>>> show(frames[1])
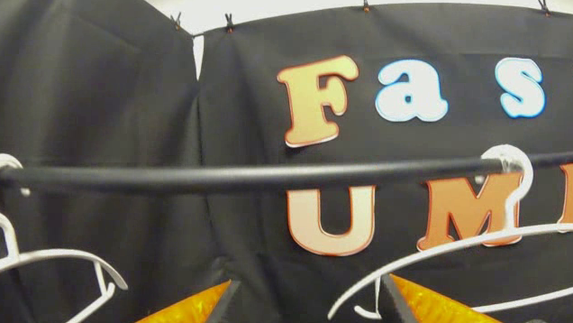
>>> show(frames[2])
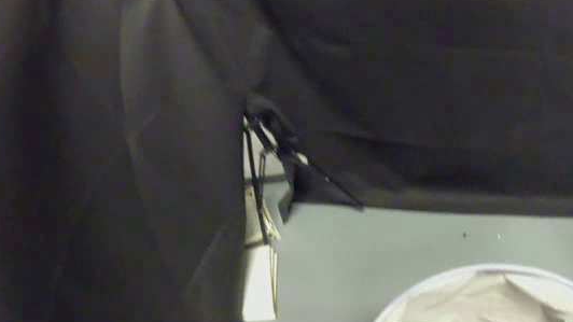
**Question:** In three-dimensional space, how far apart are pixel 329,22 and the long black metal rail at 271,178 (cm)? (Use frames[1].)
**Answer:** ~99.2 cm

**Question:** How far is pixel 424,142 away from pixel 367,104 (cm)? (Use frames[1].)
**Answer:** approx 22.3 cm

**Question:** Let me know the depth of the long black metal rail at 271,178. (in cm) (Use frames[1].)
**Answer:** 18.7 cm from the camera.

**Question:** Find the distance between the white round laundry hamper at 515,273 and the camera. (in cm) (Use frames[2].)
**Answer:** That's 43.4 cm.

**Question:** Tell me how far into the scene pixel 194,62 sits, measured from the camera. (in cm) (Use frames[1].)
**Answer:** Close to 116.6 cm.

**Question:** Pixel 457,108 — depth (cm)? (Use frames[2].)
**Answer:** 82.6 cm or so.

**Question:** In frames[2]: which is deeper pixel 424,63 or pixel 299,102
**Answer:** I'd go with pixel 299,102.

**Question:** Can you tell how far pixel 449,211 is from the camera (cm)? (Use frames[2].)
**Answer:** It's about 99.7 cm away.

